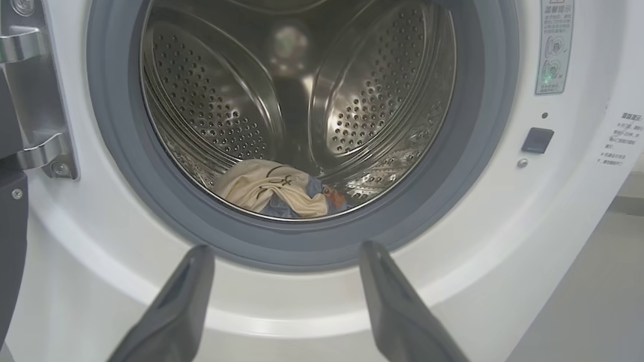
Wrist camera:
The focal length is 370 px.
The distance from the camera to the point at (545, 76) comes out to 27.8 cm.
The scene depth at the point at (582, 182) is 32.0 cm.
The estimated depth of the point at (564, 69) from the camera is 27.5 cm.
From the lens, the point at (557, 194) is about 32.8 cm away.
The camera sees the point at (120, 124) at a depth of 27.5 cm.
